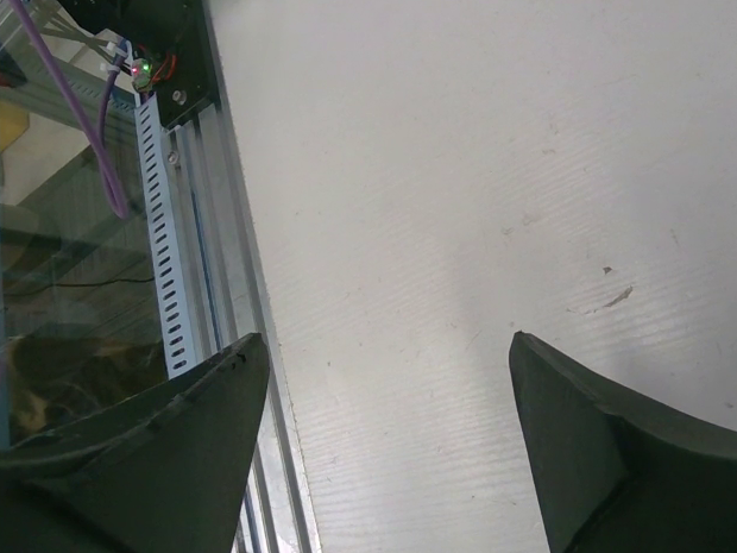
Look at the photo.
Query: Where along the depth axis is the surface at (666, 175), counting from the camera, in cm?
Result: The surface at (666, 175) has a depth from the camera of 26.1 centimeters.
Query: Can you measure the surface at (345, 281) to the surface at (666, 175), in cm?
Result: From the surface at (345, 281) to the surface at (666, 175) it is 20.8 centimeters.
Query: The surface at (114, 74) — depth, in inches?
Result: Looking through the camera, the surface at (114, 74) is about 22.2 inches away.
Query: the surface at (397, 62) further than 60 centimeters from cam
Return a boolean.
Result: false
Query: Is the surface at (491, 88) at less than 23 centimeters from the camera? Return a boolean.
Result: false
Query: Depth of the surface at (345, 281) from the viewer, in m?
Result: Relative to the camera, the surface at (345, 281) sits at a depth of 0.362 meters.
